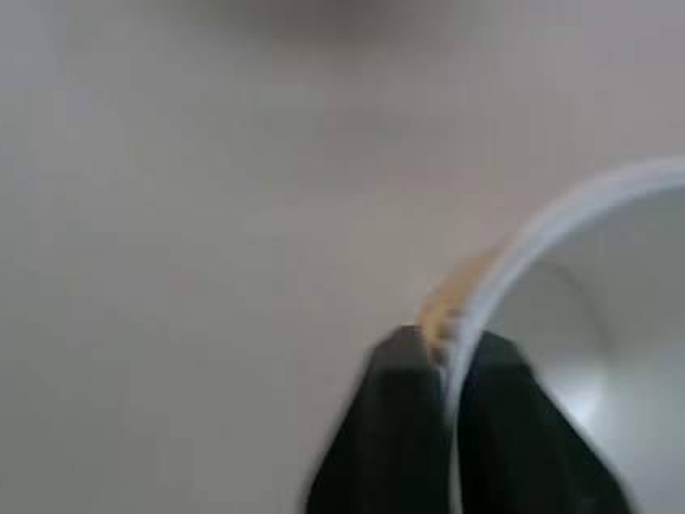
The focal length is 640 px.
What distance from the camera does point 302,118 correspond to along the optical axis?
0.155m

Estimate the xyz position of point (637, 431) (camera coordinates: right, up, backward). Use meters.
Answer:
(0.066, -0.039, -0.138)

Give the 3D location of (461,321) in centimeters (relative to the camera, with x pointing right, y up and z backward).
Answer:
(1.5, -0.8, -8.1)

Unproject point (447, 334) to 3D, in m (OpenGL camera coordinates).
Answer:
(0.013, -0.010, -0.081)

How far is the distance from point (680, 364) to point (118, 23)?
0.472 feet

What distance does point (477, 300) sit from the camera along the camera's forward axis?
0.282 ft

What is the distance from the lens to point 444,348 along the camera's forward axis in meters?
0.079

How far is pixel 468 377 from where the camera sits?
75 millimetres

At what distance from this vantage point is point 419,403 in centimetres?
7.0

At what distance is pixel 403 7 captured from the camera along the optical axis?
0.160 meters

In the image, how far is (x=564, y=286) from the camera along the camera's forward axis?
0.464ft

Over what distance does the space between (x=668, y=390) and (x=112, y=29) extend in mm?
146

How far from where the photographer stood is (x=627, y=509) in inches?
2.47

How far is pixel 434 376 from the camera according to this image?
7.4cm
